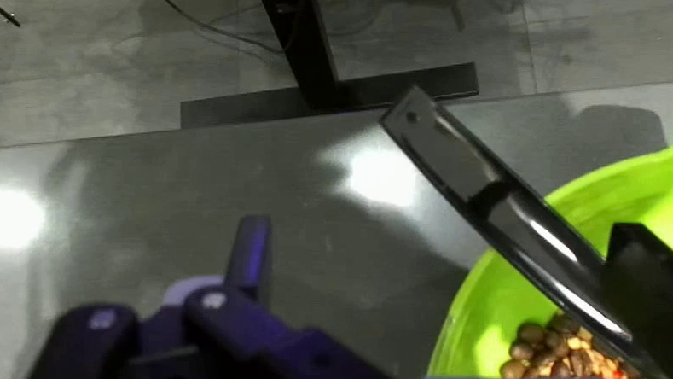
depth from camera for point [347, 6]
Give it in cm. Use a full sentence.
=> The camera's distance to point [347, 6] comes out to 140.0 cm.
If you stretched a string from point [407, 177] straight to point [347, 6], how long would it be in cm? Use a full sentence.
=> From point [407, 177] to point [347, 6] it is 118.1 cm.
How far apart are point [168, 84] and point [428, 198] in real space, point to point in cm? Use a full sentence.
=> A straight line from point [168, 84] to point [428, 198] would be 111.8 cm long.
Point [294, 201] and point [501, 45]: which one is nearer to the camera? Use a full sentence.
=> Between point [294, 201] and point [501, 45], the one that comes first in depth is point [294, 201].
